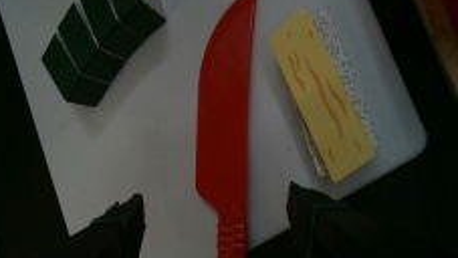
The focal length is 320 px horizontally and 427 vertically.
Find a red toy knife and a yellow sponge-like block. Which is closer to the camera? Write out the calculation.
Red toy knife: at (222, 162), depth ≈ 21.9 cm
Yellow sponge-like block: at (325, 91), depth ≈ 17.0 cm
Comparison: 17.0 < 21.9
Answer: yellow sponge-like block
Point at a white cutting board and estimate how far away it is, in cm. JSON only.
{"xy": [164, 192], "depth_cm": 24.0}
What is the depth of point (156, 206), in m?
0.243
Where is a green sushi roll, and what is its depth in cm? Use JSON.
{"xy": [101, 35], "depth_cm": 21.7}
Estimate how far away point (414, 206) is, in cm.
18.0
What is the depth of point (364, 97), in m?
0.188
